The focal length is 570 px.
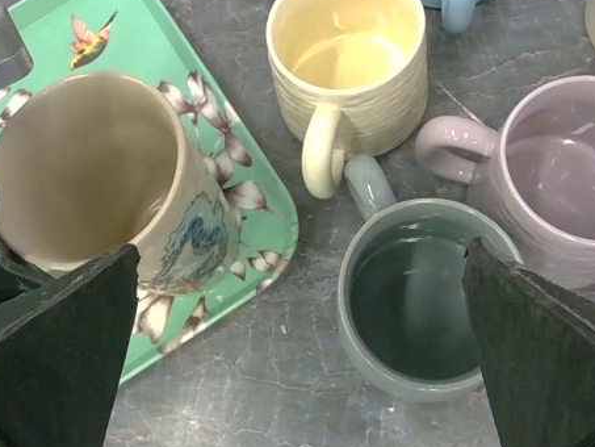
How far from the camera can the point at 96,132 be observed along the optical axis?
0.296 meters

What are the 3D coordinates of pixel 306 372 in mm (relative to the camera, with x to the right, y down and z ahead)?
(6, 90, 349)

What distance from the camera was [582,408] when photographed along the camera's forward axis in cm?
8.7

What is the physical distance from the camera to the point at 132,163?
322 millimetres

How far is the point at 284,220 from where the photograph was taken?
0.372m

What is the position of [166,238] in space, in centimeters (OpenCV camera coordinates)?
(-5.9, 0.7, 25.8)

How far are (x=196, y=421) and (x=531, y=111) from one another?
10.38 inches

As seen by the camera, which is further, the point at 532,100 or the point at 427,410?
the point at 427,410

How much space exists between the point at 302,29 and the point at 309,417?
24.0cm

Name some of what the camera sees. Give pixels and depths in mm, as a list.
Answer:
- tray [146, 20]: 437 mm

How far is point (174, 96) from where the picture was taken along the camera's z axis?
0.413 meters

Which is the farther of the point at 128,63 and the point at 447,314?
the point at 128,63

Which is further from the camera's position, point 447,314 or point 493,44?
point 493,44

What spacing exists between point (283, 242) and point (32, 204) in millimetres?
153

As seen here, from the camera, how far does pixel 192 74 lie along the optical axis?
0.414 meters

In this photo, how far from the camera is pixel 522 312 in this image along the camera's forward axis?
0.110m

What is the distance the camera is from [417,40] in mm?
304

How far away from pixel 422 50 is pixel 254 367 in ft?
0.697
